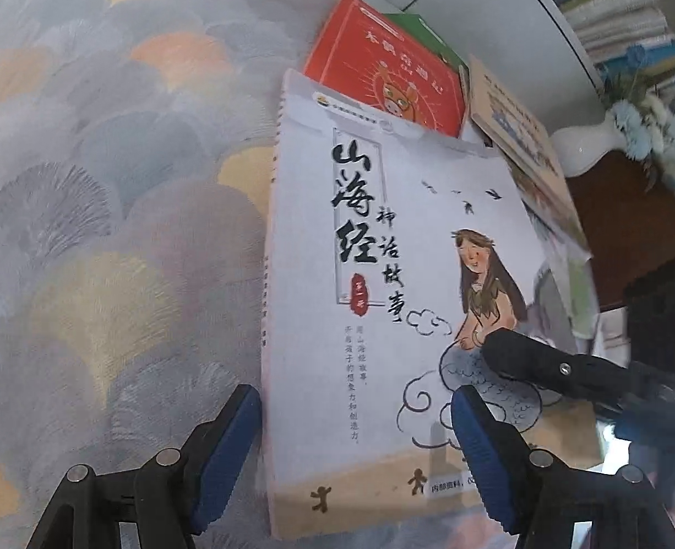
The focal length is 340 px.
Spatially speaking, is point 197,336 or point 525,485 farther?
point 197,336

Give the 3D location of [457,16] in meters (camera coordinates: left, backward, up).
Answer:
(-0.157, -0.346, 0.360)

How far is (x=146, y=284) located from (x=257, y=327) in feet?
0.144

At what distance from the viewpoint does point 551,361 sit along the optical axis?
110mm

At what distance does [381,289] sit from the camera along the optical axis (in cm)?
14.5

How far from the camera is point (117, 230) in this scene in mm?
103

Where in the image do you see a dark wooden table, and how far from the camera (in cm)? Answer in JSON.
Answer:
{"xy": [628, 221], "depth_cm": 46.3}

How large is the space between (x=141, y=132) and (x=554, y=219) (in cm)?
34.5

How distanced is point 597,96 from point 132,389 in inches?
28.33

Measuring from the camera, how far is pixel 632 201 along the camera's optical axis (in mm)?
456

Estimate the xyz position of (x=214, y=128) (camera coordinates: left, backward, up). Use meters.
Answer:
(0.056, -0.137, 0.067)

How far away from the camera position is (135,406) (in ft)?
0.295

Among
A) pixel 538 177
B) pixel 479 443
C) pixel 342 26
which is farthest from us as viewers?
pixel 538 177

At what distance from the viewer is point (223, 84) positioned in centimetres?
14.7

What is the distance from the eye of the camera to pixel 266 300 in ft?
0.412

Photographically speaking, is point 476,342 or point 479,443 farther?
point 476,342

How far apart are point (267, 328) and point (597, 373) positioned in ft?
0.421

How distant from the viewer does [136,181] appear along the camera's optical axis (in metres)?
0.111
